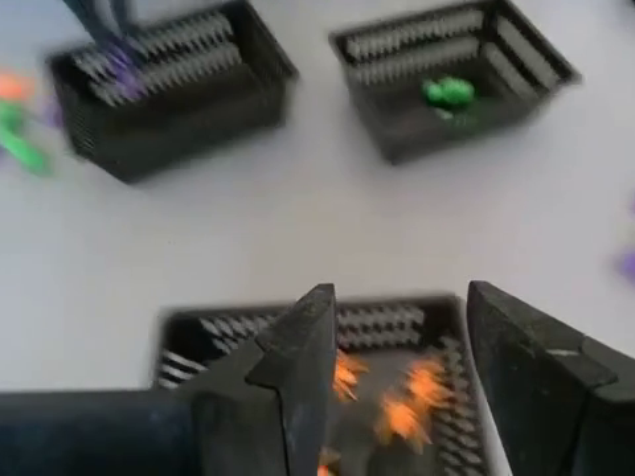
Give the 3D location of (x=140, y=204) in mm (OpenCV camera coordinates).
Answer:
(-126, -24, 321)

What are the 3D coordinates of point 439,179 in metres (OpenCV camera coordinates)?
(0.092, -0.044, 0.314)

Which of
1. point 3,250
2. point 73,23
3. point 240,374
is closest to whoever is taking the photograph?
point 240,374

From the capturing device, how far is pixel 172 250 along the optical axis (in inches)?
11.84

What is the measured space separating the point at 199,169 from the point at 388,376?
0.668 feet

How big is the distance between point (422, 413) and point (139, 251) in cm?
21.0

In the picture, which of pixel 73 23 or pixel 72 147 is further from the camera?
pixel 73 23

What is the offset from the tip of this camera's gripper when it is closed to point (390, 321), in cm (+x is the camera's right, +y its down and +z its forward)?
(1.9, 2.7, 12.1)

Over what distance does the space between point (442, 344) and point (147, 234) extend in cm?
21.0

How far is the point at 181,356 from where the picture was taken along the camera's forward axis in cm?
22.4

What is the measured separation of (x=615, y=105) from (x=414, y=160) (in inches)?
7.32

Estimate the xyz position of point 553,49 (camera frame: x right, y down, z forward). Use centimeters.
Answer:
(17.6, -14.1, 30.2)

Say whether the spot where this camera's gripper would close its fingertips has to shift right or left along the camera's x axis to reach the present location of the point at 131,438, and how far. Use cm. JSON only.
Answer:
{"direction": "left", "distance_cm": 3.6}

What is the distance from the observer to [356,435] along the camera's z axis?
0.767 feet

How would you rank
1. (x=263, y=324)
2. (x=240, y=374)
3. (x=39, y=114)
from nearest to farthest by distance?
1. (x=240, y=374)
2. (x=263, y=324)
3. (x=39, y=114)

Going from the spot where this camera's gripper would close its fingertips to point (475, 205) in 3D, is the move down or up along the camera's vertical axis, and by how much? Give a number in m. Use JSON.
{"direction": "up", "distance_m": 0.042}

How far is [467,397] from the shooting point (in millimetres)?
203

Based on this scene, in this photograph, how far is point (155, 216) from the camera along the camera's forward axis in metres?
0.315

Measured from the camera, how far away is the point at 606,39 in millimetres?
376

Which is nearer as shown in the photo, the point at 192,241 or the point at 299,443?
the point at 299,443

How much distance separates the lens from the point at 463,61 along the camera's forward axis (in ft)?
1.217

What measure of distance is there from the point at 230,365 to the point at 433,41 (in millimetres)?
357

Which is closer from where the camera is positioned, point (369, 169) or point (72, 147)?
point (72, 147)

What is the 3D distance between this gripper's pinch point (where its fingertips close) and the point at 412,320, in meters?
0.126

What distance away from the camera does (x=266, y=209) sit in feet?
1.022

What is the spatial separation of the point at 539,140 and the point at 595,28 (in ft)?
0.539

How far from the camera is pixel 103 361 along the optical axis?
0.268 m
